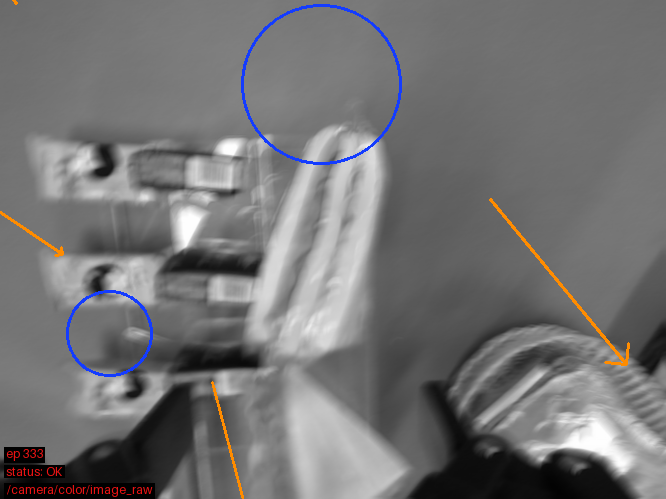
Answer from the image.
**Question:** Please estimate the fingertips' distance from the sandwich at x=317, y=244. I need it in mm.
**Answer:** 85 millimetres

